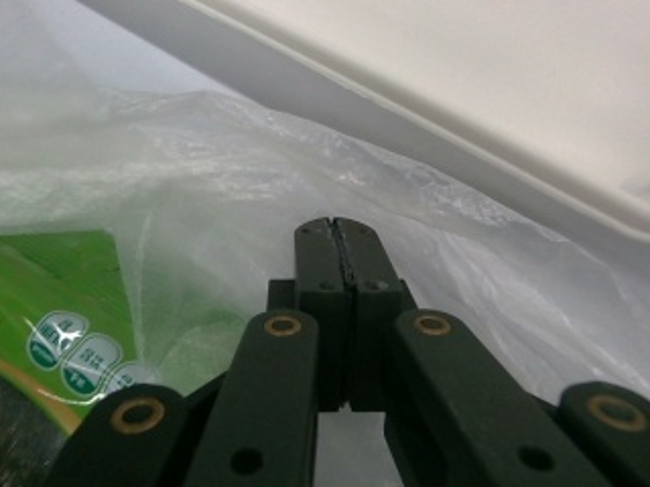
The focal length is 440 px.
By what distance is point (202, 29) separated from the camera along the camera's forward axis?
0.443 ft

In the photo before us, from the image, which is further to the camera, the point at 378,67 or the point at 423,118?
the point at 378,67

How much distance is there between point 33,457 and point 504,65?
151 mm

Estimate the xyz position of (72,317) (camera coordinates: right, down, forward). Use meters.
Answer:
(-0.053, 0.015, 0.089)

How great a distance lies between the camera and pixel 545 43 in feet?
0.435

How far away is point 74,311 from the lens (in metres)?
0.090

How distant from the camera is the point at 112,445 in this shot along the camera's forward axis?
0.165 feet

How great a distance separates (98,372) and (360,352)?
0.168ft

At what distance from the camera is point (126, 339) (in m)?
0.089

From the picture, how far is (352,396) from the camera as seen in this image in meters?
0.083

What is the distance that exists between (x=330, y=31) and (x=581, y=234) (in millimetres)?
93

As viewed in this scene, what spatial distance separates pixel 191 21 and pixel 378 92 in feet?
0.237

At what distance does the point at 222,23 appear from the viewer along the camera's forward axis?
0.430 ft

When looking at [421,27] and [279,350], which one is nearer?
[279,350]

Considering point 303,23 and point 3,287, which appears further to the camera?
point 303,23

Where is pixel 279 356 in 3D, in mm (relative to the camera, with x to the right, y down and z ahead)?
(-7, 17, 64)

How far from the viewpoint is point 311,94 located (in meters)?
0.119

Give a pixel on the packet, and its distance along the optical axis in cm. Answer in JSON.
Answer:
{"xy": [1, 295], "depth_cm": 9.1}
